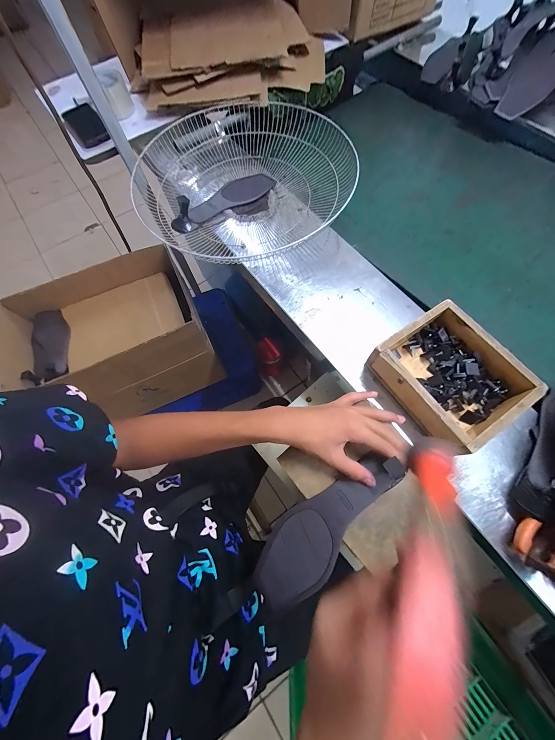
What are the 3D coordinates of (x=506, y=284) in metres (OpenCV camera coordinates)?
(0.442, -0.165, 0.525)

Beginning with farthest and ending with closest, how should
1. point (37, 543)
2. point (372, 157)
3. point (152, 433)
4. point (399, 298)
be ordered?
point (372, 157)
point (399, 298)
point (152, 433)
point (37, 543)

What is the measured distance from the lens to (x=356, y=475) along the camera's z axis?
337mm

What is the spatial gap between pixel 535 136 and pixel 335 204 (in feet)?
1.785

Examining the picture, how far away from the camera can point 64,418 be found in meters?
0.302

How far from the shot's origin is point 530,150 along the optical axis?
2.161ft

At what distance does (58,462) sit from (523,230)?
2.924ft

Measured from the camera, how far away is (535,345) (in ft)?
1.553

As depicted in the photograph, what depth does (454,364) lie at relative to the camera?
0.413m

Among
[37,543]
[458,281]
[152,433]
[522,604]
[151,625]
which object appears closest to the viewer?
[37,543]

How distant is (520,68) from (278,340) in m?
1.076

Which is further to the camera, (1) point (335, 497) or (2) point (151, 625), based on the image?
(1) point (335, 497)

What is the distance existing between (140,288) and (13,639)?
2.705 feet

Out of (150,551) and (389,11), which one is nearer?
(150,551)

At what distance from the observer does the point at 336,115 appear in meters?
0.799

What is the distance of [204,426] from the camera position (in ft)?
1.187

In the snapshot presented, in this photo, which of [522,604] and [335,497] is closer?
[335,497]

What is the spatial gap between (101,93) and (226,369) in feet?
2.570

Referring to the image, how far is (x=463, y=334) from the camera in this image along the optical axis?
419 mm

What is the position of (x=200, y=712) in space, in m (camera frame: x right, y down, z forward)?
(-0.076, 0.340, 0.270)

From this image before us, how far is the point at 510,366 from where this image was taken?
38.5cm

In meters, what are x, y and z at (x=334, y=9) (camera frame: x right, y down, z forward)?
(0.201, -1.283, 0.967)

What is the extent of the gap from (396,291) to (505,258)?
27.1 cm
